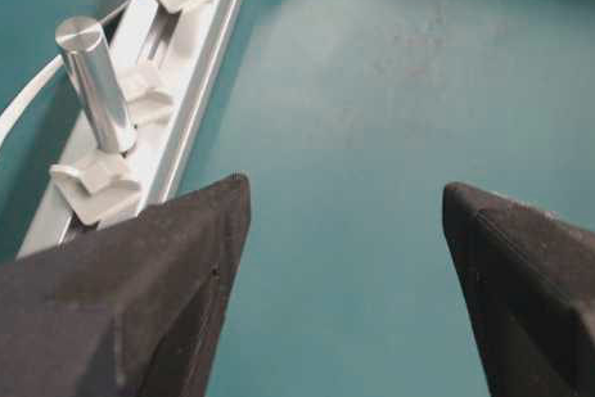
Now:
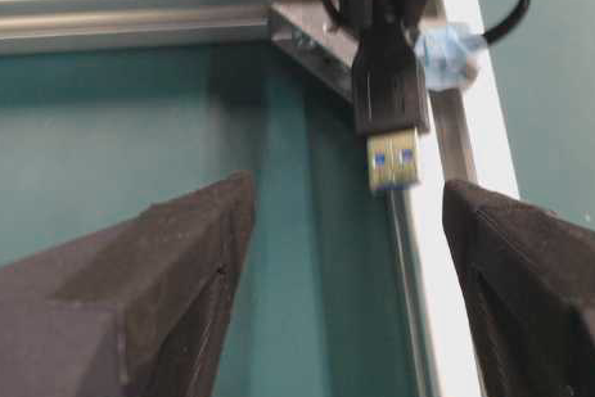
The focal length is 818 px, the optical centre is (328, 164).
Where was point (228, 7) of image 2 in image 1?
out of view
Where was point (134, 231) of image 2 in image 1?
on the gripper
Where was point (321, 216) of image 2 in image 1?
out of view
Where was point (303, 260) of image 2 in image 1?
out of view
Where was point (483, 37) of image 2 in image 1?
out of view
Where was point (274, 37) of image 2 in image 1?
out of view
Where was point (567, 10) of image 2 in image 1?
out of view
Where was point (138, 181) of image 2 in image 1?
out of view
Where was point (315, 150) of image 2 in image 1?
out of view
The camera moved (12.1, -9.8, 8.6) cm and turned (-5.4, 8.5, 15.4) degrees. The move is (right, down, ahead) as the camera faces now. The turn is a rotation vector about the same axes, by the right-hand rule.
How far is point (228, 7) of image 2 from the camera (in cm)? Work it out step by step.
Match in image 1: out of view, so can't triangulate
Depth by eye ≈ 23.6 cm
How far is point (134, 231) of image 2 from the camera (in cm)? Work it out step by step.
Match in image 1: it moves with the camera, so can't triangulate
Depth by eye ≈ 11.8 cm
